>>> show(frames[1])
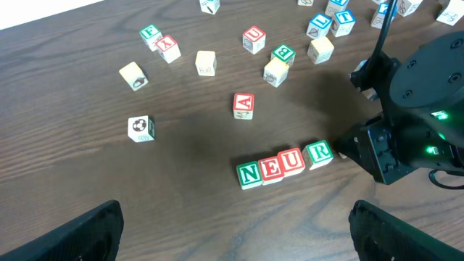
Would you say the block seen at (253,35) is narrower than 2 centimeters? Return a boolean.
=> false
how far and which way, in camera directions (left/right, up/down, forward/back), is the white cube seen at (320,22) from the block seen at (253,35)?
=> 11.8 centimeters to the right, 2.5 centimeters up, 0.6 centimeters forward
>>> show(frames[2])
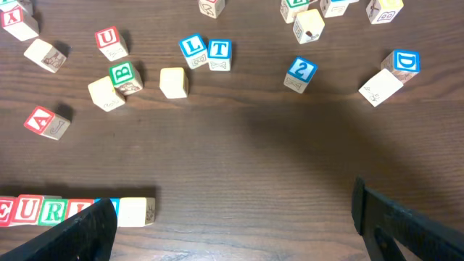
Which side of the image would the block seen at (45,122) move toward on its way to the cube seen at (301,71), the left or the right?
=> right
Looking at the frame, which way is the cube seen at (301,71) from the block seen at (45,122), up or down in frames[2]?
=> up
